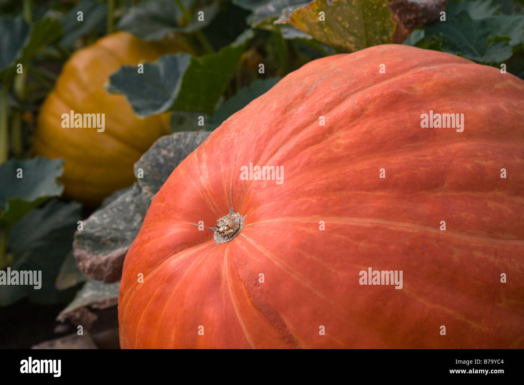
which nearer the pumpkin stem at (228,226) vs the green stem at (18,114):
The pumpkin stem
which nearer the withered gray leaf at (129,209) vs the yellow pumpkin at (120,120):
The withered gray leaf
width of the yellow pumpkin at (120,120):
1.2 ft
